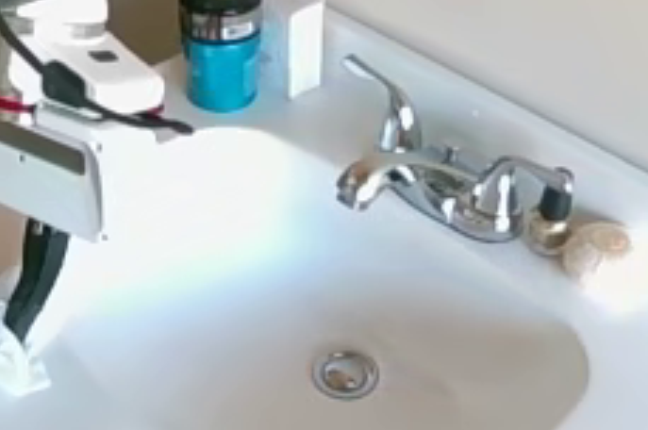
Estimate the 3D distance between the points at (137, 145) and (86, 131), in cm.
3.2
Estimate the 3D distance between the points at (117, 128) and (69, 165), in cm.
4.1
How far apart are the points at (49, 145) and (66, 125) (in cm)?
3.1
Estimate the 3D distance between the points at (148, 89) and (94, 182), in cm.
6.4
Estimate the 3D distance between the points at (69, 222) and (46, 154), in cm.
4.3
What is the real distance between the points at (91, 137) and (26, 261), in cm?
11.0
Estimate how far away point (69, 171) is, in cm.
66.7
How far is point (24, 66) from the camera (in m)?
0.648
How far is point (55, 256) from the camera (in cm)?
70.2
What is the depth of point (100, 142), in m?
0.643
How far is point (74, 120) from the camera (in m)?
0.648
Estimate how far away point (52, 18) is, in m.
0.650
